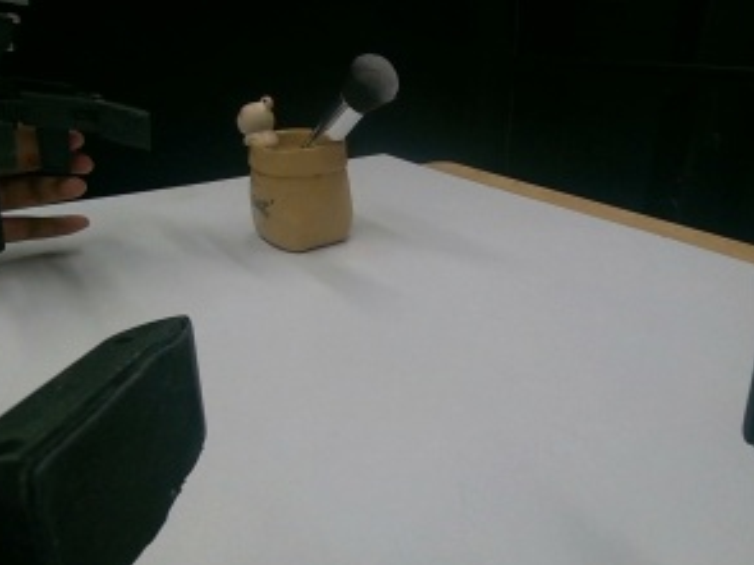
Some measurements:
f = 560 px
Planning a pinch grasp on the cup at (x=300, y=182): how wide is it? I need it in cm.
7.3
